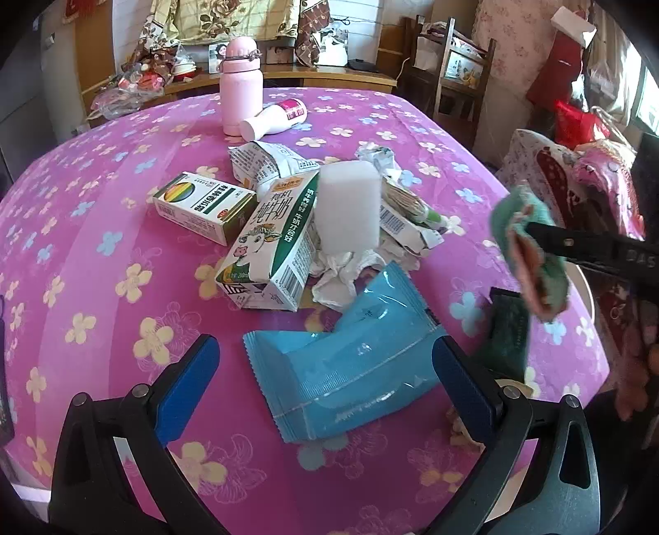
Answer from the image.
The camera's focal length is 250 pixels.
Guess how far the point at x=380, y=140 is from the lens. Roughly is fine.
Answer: roughly 0.38 meters
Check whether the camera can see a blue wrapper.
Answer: yes
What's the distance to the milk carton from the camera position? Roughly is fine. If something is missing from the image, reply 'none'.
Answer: roughly 0.15 meters
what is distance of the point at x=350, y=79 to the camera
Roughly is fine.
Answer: roughly 1.11 meters
